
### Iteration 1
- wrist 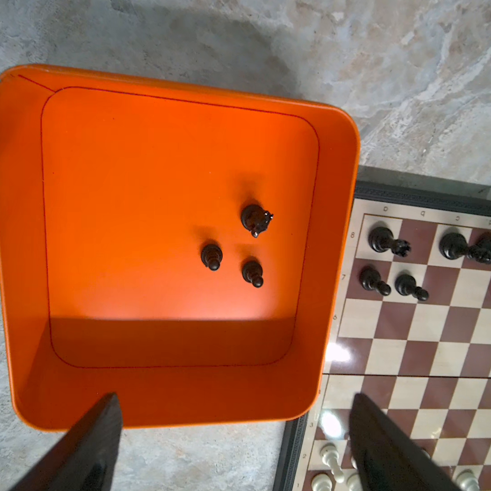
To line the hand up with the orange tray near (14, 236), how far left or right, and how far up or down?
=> left by 11.5 cm, up by 1.4 cm

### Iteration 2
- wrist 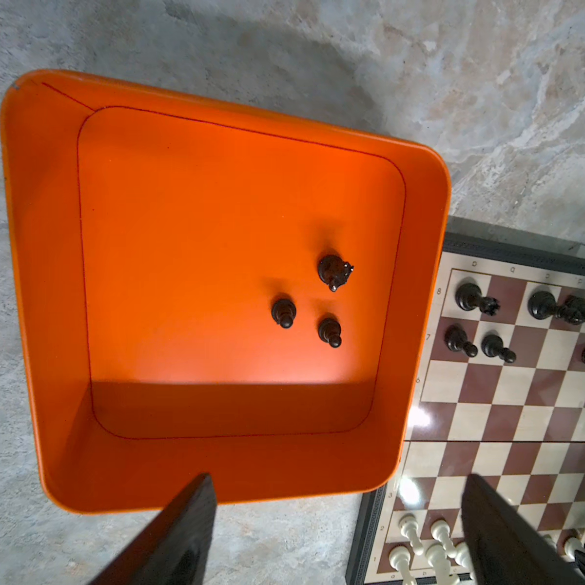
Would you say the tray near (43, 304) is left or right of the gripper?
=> left
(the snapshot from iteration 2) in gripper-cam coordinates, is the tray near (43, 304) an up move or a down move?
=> up
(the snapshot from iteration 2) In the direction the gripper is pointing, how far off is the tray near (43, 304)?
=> 6.9 cm
